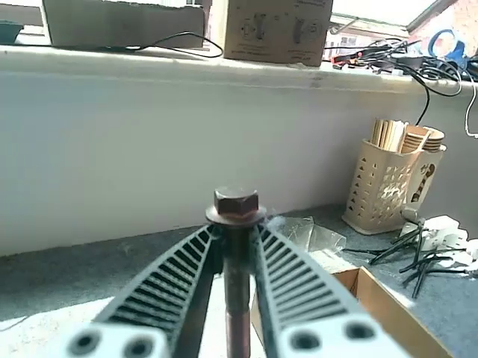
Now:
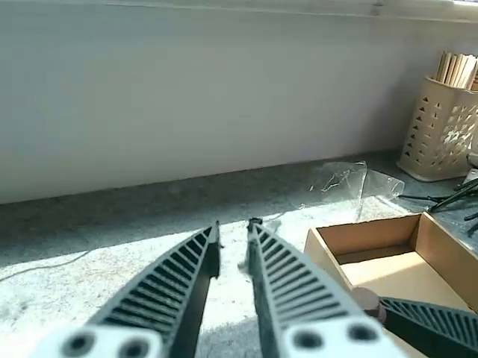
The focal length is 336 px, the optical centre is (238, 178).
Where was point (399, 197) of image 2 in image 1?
[342, 250]
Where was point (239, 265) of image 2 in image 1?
hidden
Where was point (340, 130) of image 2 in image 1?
[289, 186]
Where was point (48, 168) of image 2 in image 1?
out of view
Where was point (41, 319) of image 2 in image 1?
out of view
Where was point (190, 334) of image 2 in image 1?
on the gripper
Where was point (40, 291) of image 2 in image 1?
out of view
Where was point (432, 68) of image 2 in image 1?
[368, 133]
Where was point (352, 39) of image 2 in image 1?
[295, 107]
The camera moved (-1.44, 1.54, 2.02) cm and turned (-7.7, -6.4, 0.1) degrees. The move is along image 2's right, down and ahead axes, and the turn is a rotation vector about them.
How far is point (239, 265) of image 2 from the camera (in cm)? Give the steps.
In image 1: hidden, so can't triangulate
Depth by eye ≈ 37.1 cm
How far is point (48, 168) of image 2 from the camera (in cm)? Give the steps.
In image 1: out of view, so can't triangulate
Depth by eye ≈ 43.4 cm
